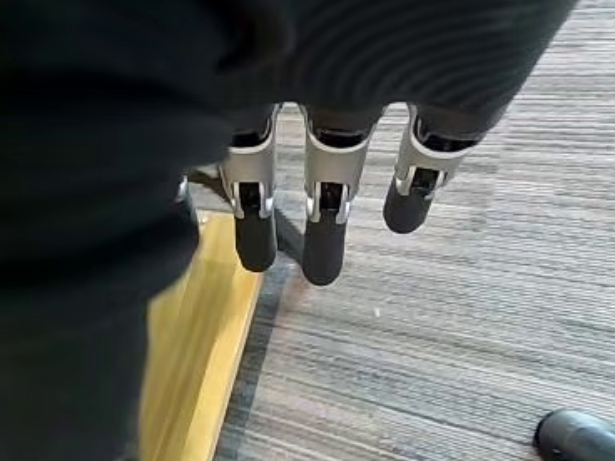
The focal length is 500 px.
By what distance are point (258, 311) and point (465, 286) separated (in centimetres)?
25.9

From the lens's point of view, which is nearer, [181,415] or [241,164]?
[241,164]

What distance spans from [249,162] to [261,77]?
58 millimetres

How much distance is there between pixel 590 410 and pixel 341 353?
261 mm

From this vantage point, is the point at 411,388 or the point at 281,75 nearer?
the point at 281,75

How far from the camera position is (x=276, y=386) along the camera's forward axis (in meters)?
0.614

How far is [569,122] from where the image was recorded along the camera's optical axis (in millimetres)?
603

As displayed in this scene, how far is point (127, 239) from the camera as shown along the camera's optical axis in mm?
53

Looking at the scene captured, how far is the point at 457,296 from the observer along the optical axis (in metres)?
0.577

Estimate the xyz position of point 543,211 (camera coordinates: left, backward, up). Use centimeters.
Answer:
(-26.1, -57.8, 2.0)

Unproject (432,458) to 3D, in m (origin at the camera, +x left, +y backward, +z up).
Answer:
(-0.134, -0.529, -0.245)

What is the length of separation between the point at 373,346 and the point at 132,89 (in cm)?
57.1

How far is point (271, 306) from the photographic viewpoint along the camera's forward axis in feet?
2.143

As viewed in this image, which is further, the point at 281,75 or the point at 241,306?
the point at 241,306

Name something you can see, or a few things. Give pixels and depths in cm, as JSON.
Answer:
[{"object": "floor", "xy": [600, 197], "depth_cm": 56.3}]

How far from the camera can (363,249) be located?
637mm

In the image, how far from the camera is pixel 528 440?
1.654 feet

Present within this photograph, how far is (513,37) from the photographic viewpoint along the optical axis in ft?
0.238
